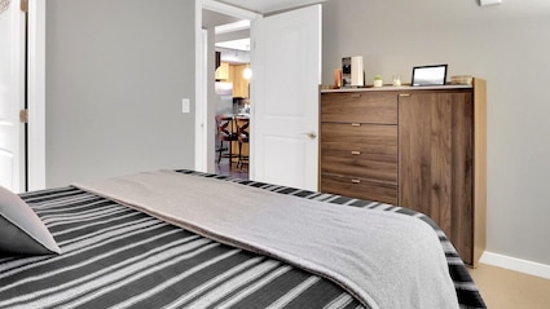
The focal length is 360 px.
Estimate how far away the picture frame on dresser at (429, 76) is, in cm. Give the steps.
Edge pixels: (411, 76), (447, 75)
Real size ≈ 28.4 cm
Size in the image = √((447 − 411)² + (76 − 75)²) = 36 px
Depth = focal length × real size / size in the image = 360 × 28.4 / 36 = 284.0 cm
